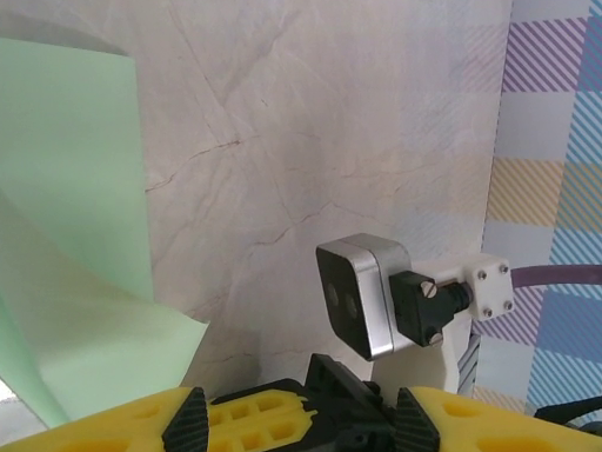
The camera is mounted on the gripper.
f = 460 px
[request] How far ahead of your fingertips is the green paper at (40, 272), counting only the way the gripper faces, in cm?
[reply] Around 4.1cm to go.
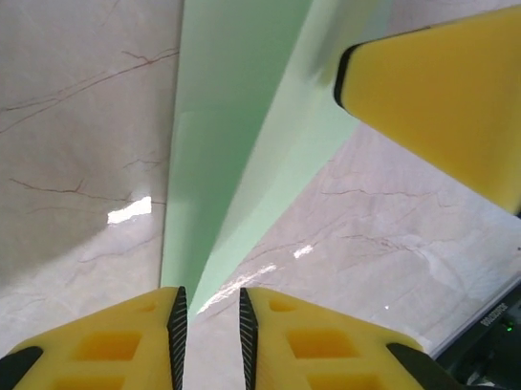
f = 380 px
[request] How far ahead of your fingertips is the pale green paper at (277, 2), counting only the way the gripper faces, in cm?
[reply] Around 5.9cm to go.
